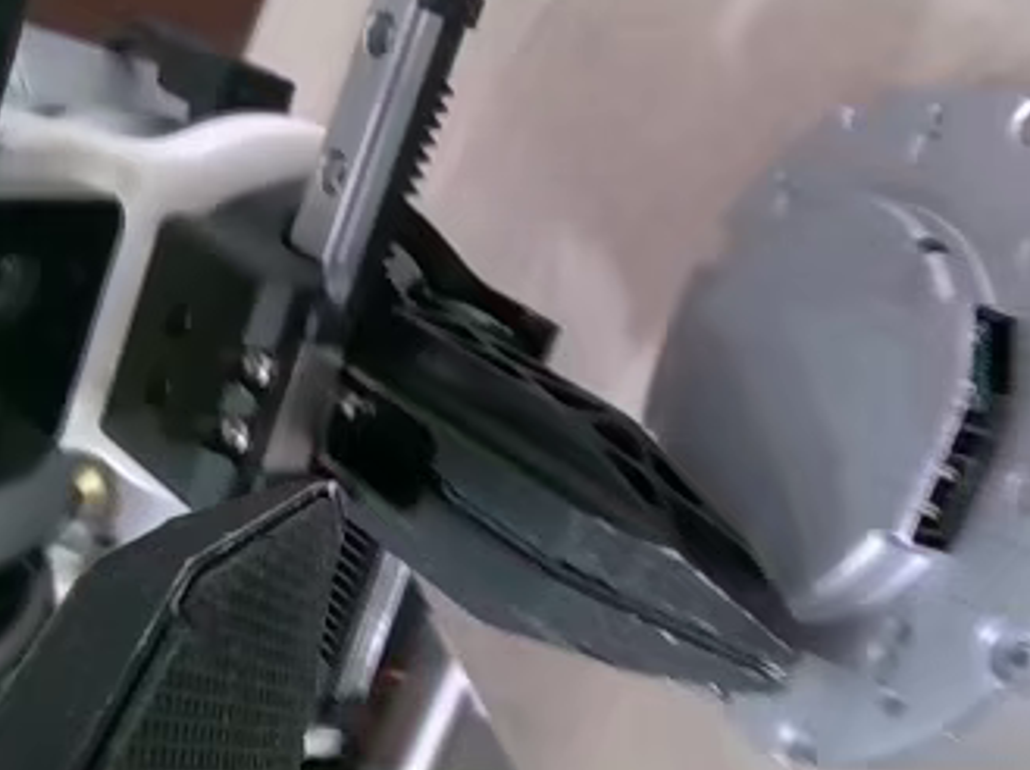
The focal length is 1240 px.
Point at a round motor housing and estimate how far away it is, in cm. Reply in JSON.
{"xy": [956, 364], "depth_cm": 13.9}
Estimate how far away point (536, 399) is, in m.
0.158
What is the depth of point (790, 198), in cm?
17.6
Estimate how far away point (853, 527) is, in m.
0.146
